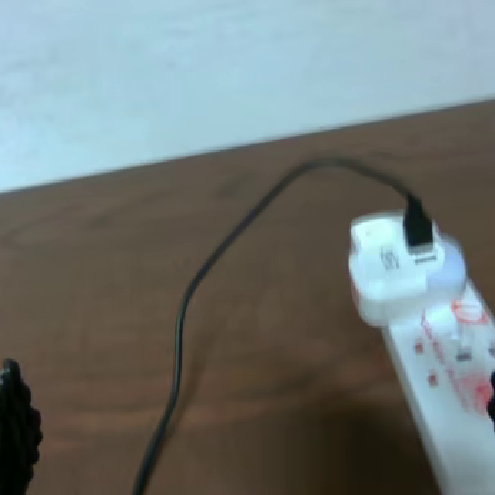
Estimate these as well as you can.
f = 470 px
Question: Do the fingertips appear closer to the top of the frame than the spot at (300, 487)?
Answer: Yes.

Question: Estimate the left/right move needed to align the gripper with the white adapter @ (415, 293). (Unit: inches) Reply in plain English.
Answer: The TCP must translate sideways to align with the white adapter @ (415, 293), by 3.8 in to the right.

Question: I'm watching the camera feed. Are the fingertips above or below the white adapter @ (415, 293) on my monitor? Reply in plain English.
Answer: In the picture, the fingertips are below the white adapter @ (415, 293).

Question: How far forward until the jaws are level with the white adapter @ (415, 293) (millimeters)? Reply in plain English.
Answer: Looking down the gripper's axis, the fingertips are behind the white adapter @ (415, 293) by 165 mm.

